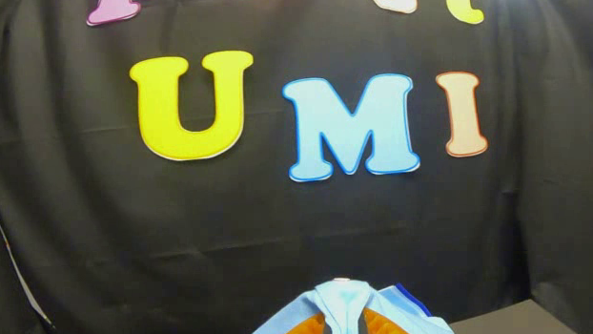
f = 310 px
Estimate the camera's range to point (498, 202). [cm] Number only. 93.0
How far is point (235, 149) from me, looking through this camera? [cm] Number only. 81.5
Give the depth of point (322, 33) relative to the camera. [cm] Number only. 82.0
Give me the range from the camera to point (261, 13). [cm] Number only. 78.5
